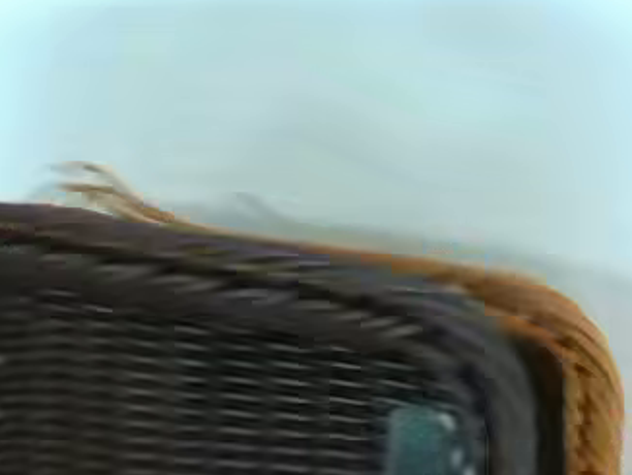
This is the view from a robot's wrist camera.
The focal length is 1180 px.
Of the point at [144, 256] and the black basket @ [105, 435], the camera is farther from the black basket @ [105, 435].
